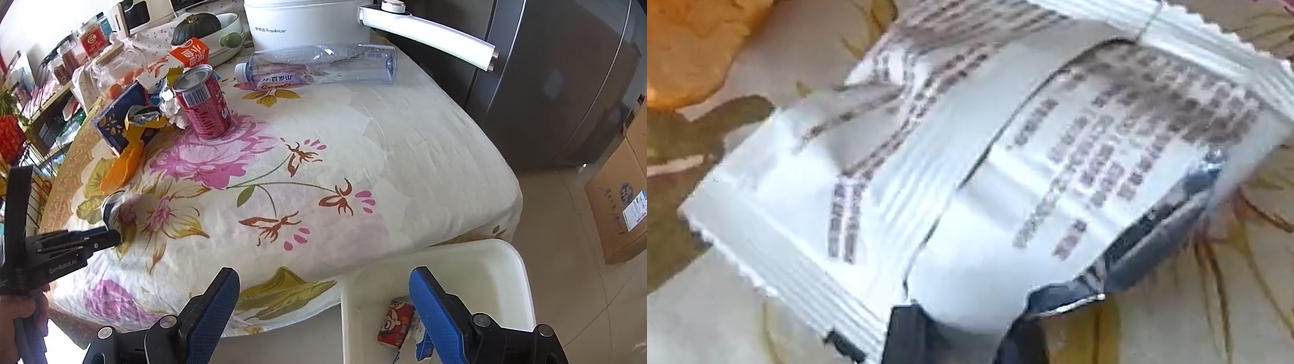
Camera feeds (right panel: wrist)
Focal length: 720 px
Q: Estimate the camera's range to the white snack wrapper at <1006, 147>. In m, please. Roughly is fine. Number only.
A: 0.12
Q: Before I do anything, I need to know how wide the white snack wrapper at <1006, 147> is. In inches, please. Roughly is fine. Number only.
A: 3
